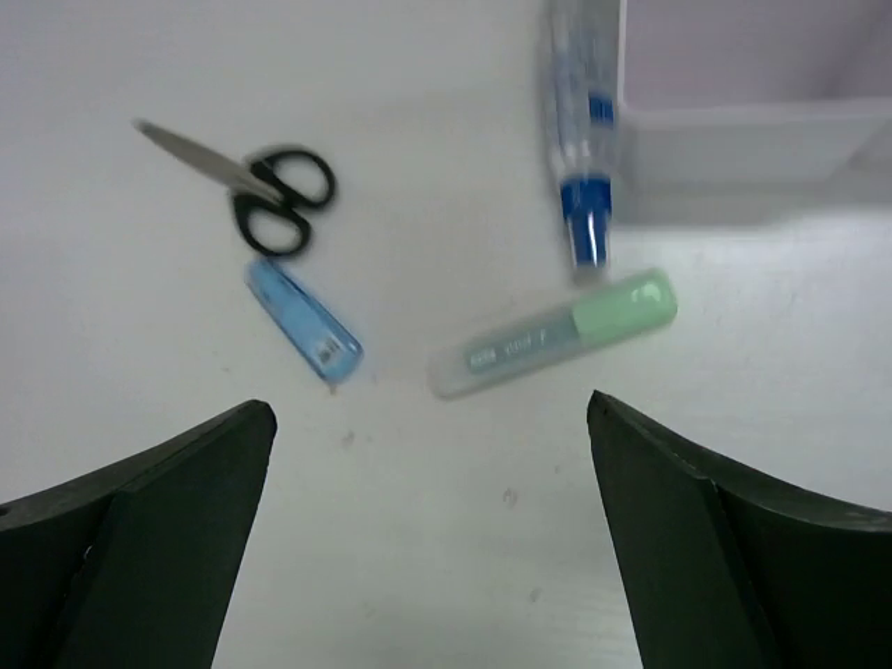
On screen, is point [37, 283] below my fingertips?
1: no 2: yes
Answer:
1: no
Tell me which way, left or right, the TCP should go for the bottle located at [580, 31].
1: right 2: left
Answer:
1: right
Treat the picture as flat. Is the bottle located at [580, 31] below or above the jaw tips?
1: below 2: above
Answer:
2: above
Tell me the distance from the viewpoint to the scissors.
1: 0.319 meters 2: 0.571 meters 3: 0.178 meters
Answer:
1: 0.319 meters
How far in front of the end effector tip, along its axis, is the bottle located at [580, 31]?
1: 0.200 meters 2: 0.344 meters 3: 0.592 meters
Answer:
1: 0.200 meters
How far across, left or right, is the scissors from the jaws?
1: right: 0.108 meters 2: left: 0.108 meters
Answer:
2: left: 0.108 meters
